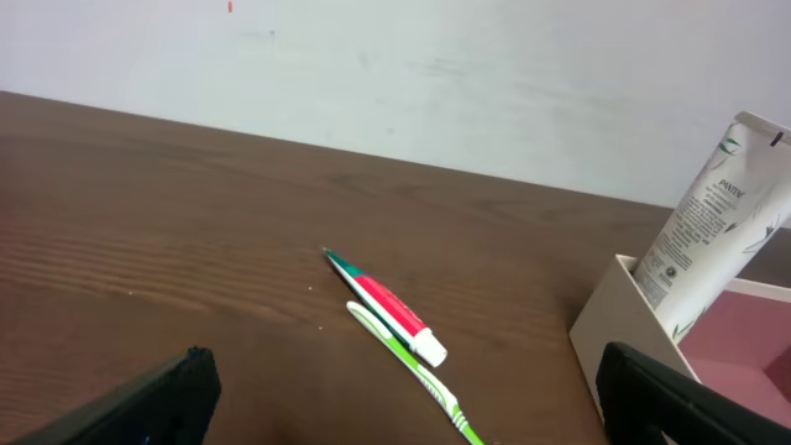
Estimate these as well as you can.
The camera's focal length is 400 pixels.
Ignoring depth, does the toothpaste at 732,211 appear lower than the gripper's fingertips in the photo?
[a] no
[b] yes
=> [a] no
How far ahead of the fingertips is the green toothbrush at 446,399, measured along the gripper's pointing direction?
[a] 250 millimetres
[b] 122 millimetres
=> [b] 122 millimetres
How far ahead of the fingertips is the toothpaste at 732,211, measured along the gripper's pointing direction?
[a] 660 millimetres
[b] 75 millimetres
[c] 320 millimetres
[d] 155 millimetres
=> [d] 155 millimetres
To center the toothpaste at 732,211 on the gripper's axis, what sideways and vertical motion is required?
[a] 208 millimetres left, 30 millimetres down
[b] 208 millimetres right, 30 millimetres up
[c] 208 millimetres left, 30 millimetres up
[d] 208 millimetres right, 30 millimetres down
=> [d] 208 millimetres right, 30 millimetres down
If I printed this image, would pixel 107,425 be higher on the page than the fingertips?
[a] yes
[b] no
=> [b] no
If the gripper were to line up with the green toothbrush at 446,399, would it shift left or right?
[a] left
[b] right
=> [b] right
